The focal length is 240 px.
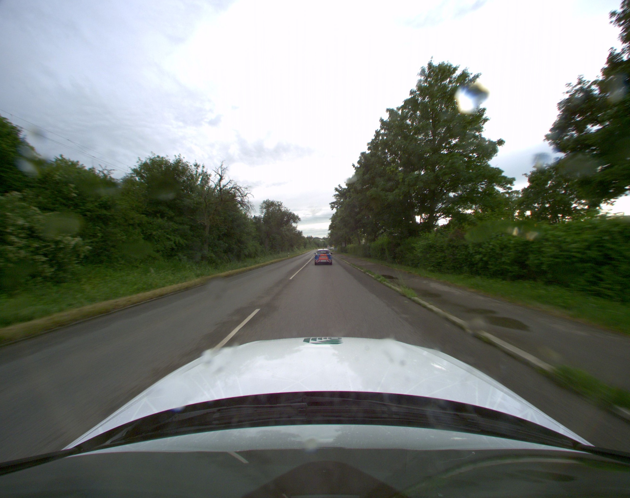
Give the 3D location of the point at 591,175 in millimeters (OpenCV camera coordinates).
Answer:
(12455, -3240, 10802)

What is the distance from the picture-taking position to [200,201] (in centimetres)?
1995

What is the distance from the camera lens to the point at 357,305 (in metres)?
6.39

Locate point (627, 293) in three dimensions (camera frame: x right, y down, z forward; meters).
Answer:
(6.30, 0.93, 4.82)

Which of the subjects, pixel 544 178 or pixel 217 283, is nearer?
pixel 217 283

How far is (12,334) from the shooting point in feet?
14.8

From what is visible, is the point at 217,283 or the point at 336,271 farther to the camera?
the point at 336,271

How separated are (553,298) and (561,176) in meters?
30.4

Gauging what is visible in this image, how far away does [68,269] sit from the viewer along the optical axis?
986cm

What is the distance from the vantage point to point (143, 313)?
253 inches

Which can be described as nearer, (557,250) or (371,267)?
(557,250)

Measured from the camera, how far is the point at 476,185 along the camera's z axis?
17945 mm

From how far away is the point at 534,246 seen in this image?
23.5ft

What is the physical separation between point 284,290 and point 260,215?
40120 millimetres

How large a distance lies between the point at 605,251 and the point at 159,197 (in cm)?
2320

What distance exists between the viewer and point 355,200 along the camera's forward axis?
68.4 feet

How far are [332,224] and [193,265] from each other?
170 feet

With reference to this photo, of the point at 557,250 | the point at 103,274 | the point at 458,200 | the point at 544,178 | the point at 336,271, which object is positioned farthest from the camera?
the point at 544,178

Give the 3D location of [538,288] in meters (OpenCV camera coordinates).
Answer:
(5.90, 1.08, 6.34)

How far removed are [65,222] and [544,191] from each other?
4001 cm

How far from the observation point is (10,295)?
25.3 ft

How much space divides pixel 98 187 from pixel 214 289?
922cm

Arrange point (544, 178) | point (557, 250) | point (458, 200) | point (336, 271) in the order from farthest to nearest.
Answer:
point (544, 178) > point (458, 200) > point (336, 271) > point (557, 250)
